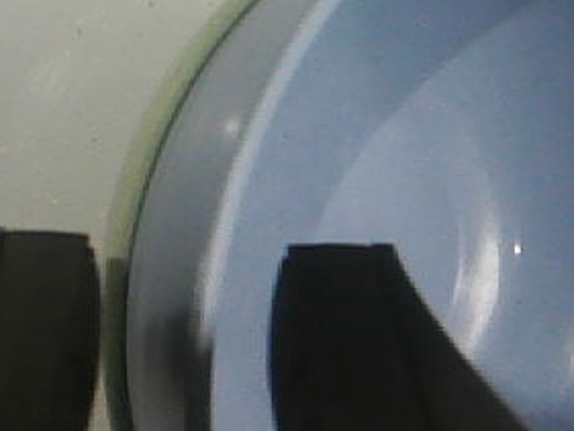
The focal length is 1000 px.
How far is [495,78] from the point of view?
19.9 cm

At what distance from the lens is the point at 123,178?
0.632 ft

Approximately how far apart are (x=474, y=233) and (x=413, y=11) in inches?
2.04

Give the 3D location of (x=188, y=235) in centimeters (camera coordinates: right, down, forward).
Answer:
(-1.1, 0.2, 11.1)

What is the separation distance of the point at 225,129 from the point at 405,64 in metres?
0.086

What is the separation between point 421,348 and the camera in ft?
0.324

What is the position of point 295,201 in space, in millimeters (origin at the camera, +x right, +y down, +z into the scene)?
(1, -3, 181)

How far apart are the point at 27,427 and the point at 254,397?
0.313ft

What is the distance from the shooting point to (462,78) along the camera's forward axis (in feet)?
0.650

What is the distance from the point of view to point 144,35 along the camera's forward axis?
19.4 cm

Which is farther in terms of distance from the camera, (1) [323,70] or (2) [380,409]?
(1) [323,70]

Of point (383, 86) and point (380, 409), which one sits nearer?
point (380, 409)

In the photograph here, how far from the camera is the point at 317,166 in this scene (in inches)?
7.20

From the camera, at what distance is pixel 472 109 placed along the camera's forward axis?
20.2 cm

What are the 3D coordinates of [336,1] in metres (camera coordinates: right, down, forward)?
(0.006, -0.024, 0.110)

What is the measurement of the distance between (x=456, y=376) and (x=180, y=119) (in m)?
0.051

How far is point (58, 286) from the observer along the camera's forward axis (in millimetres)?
103

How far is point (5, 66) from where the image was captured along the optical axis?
0.185 m

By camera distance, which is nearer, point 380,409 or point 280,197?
point 380,409

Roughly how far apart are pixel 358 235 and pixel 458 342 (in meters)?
0.034
